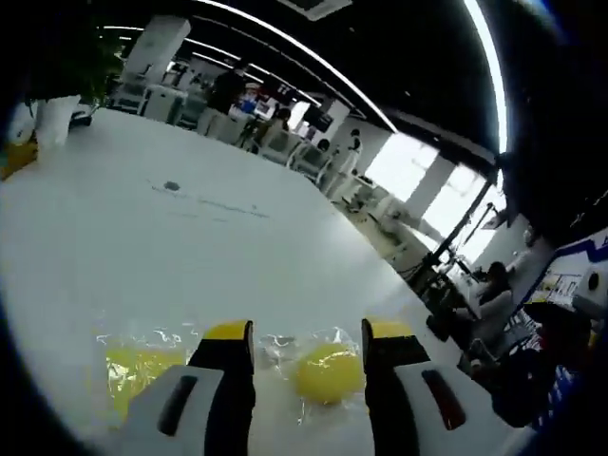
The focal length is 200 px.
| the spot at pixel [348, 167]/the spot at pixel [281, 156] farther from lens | The spot at pixel [348, 167] |
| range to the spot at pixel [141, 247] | 0.21 m |
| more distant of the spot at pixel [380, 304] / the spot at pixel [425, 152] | The spot at pixel [425, 152] |
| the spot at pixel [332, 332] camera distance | 0.29 m |
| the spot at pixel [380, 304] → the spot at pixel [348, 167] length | 3.53 m |
